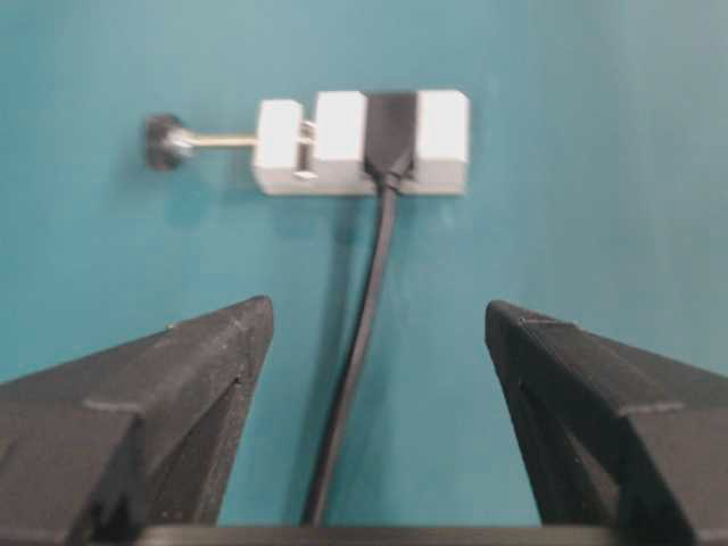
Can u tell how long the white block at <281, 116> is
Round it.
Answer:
3 centimeters
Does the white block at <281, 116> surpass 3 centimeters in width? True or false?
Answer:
false
